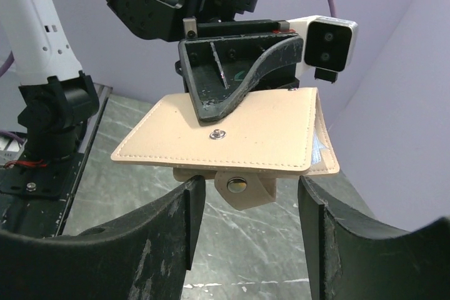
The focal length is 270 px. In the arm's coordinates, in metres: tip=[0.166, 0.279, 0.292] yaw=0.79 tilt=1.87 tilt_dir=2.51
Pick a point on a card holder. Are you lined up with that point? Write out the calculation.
Card holder: pixel (268, 144)
Where the gripper would land if lowered vertically: (250, 182)
Offset right in the picture ≈ -0.002 m
Offset up in the picture ≈ 0.001 m
Picture right, in the arm's axes = (cos(yaw), sin(yaw)) = (cos(0.79), sin(0.79)) = (0.704, 0.710)
Picture up, in the arm's axes = (-sin(yaw), cos(yaw)) = (-0.710, 0.704)
Move = offset right · picture right + offset up · picture up = -0.002 · (0.704, 0.710) + 0.001 · (-0.710, 0.704) = (-0.002, -0.001) m
New position = tip + move = (0.166, 0.279) + (-0.002, -0.001) = (0.164, 0.278) m
Length of the move = √((-0.002)² + (-0.001)²) = 0.002 m
Lined up (within 0.02 m)? 0.002 < 0.02, so yes
